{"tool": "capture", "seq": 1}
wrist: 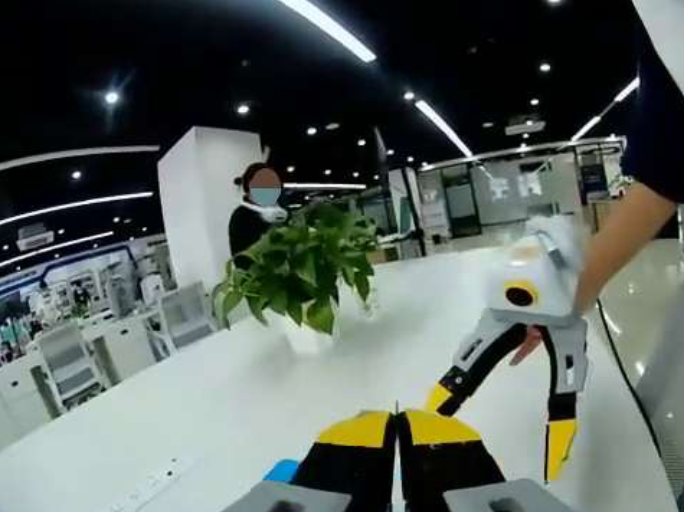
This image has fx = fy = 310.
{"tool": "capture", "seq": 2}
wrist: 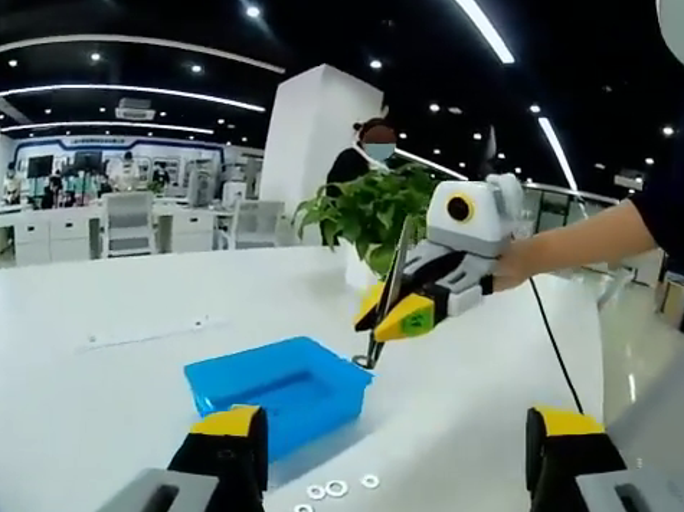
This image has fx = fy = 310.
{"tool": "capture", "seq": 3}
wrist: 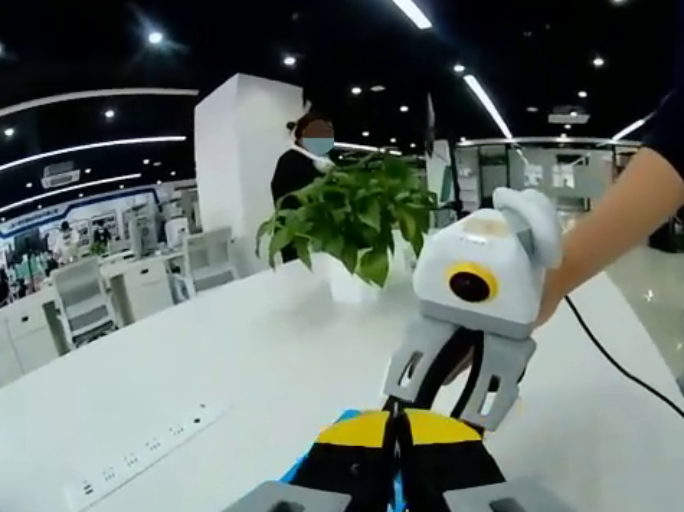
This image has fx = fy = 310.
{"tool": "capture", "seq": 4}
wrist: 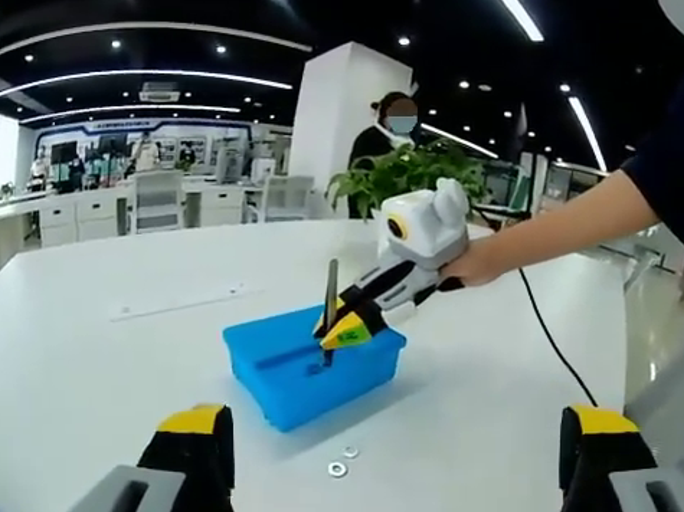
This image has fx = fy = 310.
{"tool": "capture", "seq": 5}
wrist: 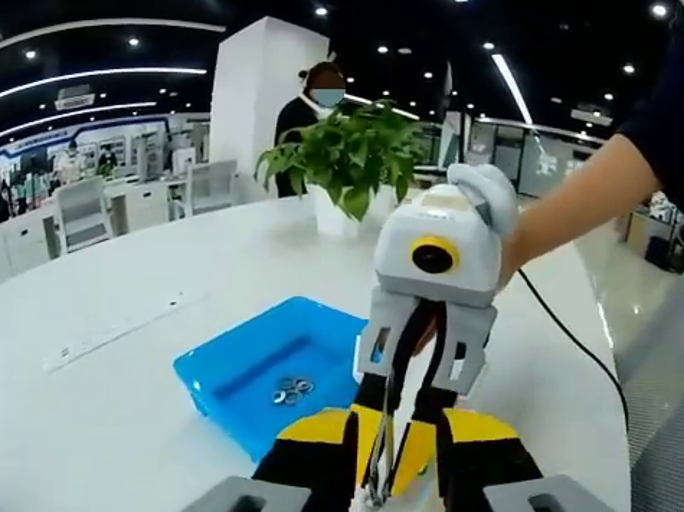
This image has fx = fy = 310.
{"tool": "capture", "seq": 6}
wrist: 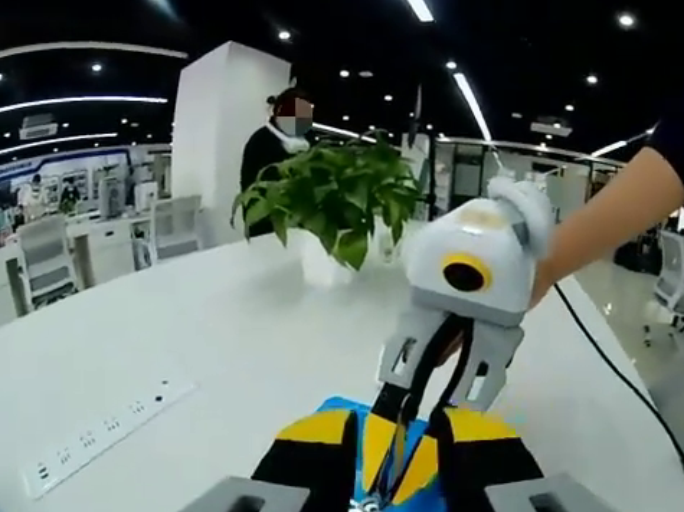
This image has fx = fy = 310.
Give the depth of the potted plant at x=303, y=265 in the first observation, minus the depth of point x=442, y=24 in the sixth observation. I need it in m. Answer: -1.865 m
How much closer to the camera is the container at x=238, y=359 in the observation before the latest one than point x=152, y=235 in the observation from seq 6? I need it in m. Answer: 1.770 m
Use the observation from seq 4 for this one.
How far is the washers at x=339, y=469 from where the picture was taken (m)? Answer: 0.200 m
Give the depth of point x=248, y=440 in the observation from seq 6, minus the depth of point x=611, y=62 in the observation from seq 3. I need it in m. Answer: -1.936 m
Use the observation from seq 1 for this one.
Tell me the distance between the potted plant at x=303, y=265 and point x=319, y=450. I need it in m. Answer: 0.512 m
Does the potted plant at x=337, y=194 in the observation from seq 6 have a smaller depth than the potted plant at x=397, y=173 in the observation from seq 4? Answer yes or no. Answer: Yes
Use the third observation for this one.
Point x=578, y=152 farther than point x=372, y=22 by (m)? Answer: 1.645 m
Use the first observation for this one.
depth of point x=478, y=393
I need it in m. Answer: 0.366 m
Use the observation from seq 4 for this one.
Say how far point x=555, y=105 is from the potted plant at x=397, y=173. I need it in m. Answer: 4.485 m
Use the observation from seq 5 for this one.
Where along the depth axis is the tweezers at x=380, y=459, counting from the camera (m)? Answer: 0.146 m
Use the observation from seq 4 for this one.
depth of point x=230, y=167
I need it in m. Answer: 3.250 m
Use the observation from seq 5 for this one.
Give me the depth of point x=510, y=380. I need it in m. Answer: 0.267 m
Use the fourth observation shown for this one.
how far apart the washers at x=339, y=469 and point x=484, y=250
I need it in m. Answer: 0.254 m
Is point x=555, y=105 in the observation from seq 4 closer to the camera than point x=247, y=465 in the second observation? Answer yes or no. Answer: No
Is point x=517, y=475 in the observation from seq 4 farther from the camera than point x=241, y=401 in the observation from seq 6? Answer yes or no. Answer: No
